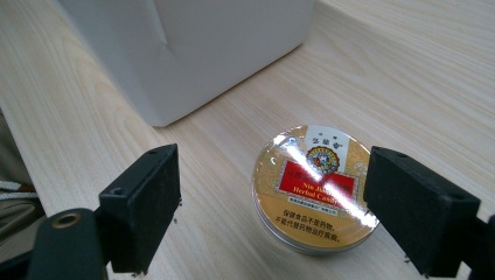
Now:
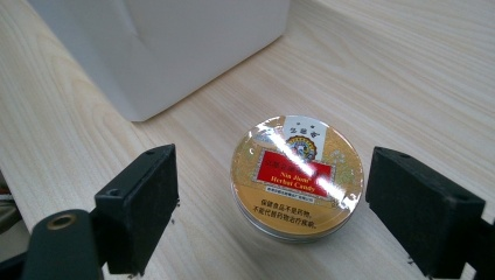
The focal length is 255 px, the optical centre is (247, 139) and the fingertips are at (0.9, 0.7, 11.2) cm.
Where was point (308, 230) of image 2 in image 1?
[331, 243]
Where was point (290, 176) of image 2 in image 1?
[312, 187]
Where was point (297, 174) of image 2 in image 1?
[319, 185]
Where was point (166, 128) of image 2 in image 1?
[186, 134]
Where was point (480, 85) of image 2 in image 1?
out of view
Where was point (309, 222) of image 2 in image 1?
[332, 235]
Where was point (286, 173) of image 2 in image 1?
[308, 184]
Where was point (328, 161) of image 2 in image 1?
[351, 173]
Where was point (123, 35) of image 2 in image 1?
[152, 43]
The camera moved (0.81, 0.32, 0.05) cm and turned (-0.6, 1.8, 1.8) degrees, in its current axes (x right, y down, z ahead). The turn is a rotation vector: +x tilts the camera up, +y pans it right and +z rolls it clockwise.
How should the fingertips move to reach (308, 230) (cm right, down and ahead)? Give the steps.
In image 1: (331, 243)
Lens distortion: small
Without the rotation = (331, 243) rotated by (0.6, -1.8, -1.8) degrees = (325, 236)
Shift in x = 325 - 308 = 17 px
Pixels from centre = 325 - 247 = 78 px
Depth = (focal length * move right - pixels from centre * move ahead) / shift = (255 * 0.81 - 78 * 0.05) / 17 = (206.55 - 3.9) / 17 = 202.65 / 17 = 11.9 cm
Right of the camera = (x - centre x) * depth / focal length = (308 - 247) * 11.9 / 255 = 2.8 cm
Down from the camera = (y - centre y) * depth / focal length = (230 - 139) * 11.9 / 255 = 4.2 cm
From the fingertips = (right, down, depth) - fingertips = (2.8, 4.2, 11.9) - (0.9, 0.7, 11.2) = (1.9, 3.5, 0.7) cm
Between the fingers? no
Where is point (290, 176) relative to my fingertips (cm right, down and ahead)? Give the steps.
In image 1: (312, 187)
Lens distortion: small
Without the rotation = (312, 187) rotated by (0.6, -1.8, -1.8) degrees = (305, 182)
Shift in x = 305 - 290 = 15 px
Pixels from centre = 305 - 247 = 58 px
Depth = (focal length * move right - pixels from centre * move ahead) / shift = (255 * 0.81 - 58 * 0.05) / 15 = (206.55 - 2.9) / 15 = 203.65 / 15 = 13.6 cm
Right of the camera = (x - centre x) * depth / focal length = (290 - 247) * 13.6 / 255 = 2.3 cm
Down from the camera = (y - centre y) * depth / focal length = (176 - 139) * 13.6 / 255 = 2.0 cm
From the fingertips = (right, down, depth) - fingertips = (2.3, 2.0, 13.6) - (0.9, 0.7, 11.2) = (1.4, 1.3, 2.4) cm
Between the fingers? no
